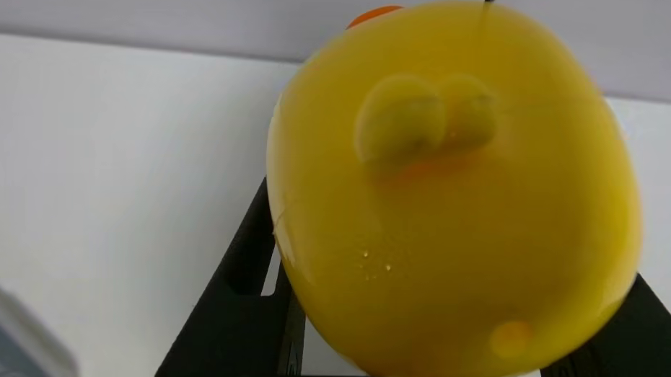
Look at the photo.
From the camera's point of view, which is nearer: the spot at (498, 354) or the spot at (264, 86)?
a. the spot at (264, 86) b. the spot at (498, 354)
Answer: b
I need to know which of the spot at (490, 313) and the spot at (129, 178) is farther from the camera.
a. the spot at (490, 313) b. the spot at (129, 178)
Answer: b
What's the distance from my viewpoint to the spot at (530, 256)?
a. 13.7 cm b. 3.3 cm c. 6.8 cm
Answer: c
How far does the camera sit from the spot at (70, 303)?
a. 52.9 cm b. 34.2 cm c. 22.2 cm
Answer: c
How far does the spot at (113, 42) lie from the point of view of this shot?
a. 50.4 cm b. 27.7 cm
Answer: b
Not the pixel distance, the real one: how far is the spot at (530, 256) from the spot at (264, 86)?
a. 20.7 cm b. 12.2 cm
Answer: a
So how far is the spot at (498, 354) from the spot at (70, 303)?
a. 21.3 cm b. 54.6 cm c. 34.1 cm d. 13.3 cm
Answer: a
